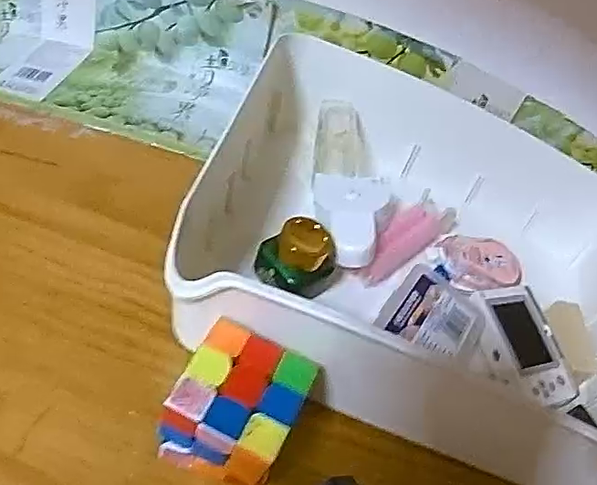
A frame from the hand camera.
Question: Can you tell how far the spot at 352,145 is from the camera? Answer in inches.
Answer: about 17.7 inches

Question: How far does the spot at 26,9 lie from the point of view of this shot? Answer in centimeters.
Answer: about 45.9 centimeters

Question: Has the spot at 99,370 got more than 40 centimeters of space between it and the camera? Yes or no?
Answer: no

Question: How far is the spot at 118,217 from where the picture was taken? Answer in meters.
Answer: about 0.355 meters

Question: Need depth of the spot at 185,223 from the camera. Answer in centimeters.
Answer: about 26.6 centimeters

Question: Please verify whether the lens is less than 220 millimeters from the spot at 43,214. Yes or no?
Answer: no

